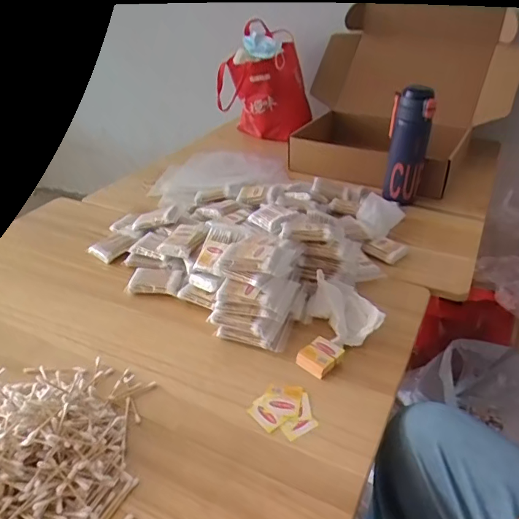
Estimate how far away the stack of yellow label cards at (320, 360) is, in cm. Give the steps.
Edges: (330, 340), (308, 373)
Actual size ≈ 4.8 cm
Apparent size = √((330 − 308)² + (373 − 340)²) = 40 px
Focal length ≈ 470 px
Depth = focal length × actual size / apparent size = 470 × 4.8 / 40 = 56.4 cm
